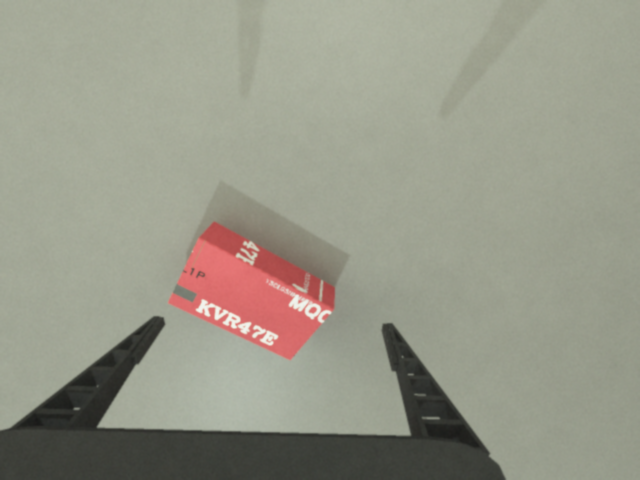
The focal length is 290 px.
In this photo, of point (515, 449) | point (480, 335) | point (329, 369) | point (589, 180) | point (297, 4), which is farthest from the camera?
point (515, 449)

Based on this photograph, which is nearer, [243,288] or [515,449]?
[243,288]

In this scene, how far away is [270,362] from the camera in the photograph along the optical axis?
0.282 meters

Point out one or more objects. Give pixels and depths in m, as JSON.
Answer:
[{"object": "box", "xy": [252, 292], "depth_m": 0.209}]

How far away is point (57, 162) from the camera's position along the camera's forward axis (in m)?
0.201

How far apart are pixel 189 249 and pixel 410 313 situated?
0.608 ft

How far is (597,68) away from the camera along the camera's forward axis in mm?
160

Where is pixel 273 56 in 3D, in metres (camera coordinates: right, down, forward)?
(-0.026, -0.103, 0.165)

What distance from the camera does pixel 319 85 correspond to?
0.171m

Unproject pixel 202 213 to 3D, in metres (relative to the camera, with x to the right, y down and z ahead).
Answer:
(-0.085, -0.019, 0.213)

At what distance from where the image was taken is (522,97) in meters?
0.168

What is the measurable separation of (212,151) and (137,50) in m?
0.065

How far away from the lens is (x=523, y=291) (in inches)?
9.01

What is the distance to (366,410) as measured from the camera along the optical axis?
1.010 feet

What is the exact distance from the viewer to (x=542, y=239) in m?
0.208

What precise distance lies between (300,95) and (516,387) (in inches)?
12.54

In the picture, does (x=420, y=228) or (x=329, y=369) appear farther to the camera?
(x=329, y=369)

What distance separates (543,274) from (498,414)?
0.171 m
